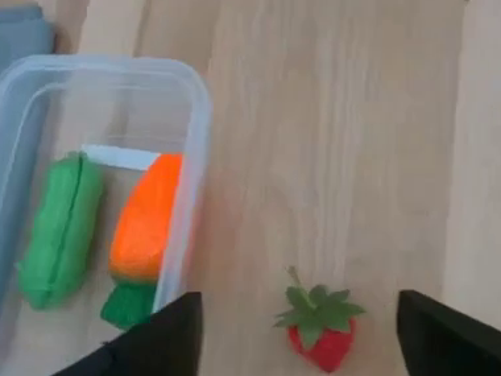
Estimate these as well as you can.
Measured across, the green elongated toy pod at [52, 267] comes to 2.9 cm.
The camera is separated from the small red strawberry at [318, 321] by 18.9 cm.
The overall length of the green elongated toy pod at [52, 267] works out to 8.6 cm.
